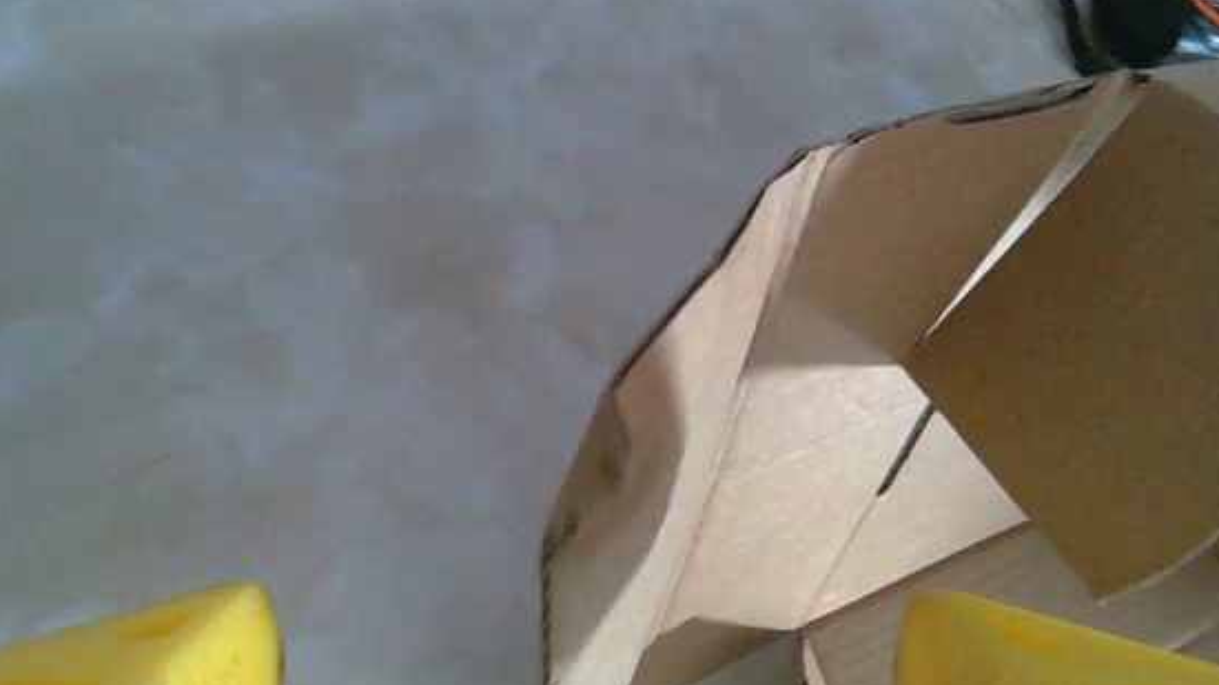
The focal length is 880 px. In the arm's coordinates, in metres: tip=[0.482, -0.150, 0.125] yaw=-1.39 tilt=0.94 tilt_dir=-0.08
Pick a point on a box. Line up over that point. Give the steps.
Box: at (1062, 269)
Spot straight below the gripper: (421, 680)
Offset right in the picture ≈ 0.064 m
Offset up in the picture ≈ 0.048 m
Picture right, in the arm's axes = (cos(yaw), sin(yaw)) = (cos(-1.39), sin(-1.39)) = (0.180, -0.984)
Picture up, in the arm's axes = (-sin(yaw), cos(yaw)) = (0.984, 0.180)
Move = offset right × picture right + offset up × picture up = 0.064 × (0.180, -0.984) + 0.048 × (0.984, 0.180) = (0.059, -0.054) m
New position = tip + move = (0.482, -0.150) + (0.059, -0.054) = (0.541, -0.204) m
Length of the move = √(0.059² + (-0.054)²) = 0.080 m
Lined up already (within 0.02 m)? 0.080 ≥ 0.02, so no
